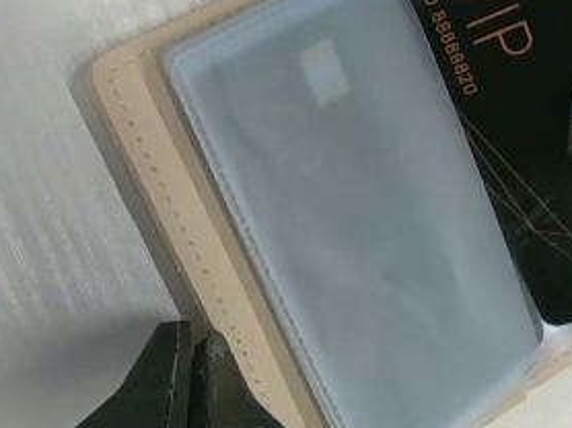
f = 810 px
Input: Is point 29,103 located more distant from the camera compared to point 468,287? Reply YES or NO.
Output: NO
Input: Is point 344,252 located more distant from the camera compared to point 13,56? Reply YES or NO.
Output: YES
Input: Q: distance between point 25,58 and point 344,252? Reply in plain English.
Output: 7.0 cm or so.
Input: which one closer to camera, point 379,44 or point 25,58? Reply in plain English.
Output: Pretty sure it's point 25,58.
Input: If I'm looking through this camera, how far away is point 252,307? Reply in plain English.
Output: It's 15.2 cm away.
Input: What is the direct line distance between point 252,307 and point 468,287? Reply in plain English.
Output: Somewhere around 4.8 cm.
